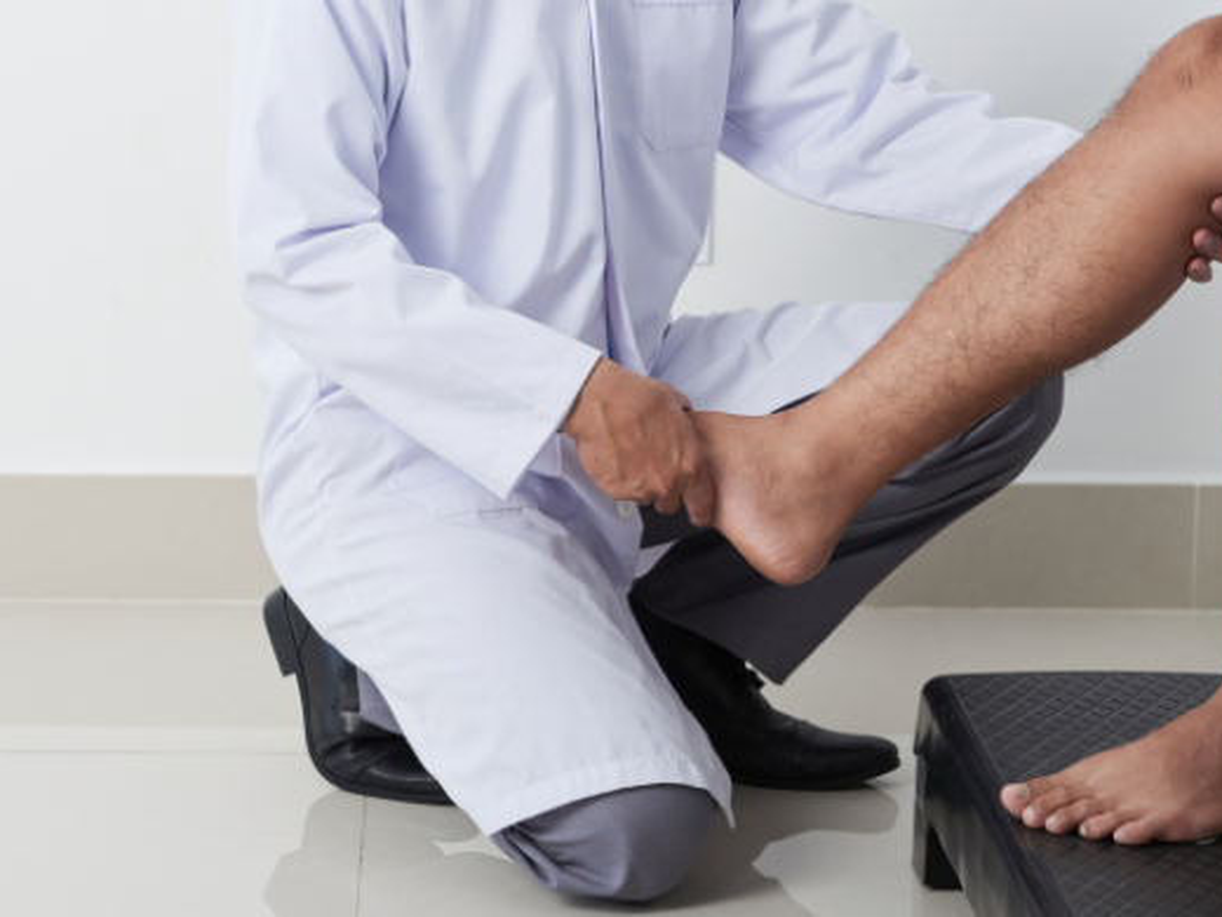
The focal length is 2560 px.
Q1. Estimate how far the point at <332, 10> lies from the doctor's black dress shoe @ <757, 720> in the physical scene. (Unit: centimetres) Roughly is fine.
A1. Around 64cm

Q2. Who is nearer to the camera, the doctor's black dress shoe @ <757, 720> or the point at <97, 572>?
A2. The doctor's black dress shoe @ <757, 720>

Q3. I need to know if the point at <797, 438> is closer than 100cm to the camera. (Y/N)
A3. N

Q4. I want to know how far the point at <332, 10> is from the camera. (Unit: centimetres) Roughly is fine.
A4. Around 178cm

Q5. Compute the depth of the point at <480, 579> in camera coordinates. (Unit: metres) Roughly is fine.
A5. Around 1.81m

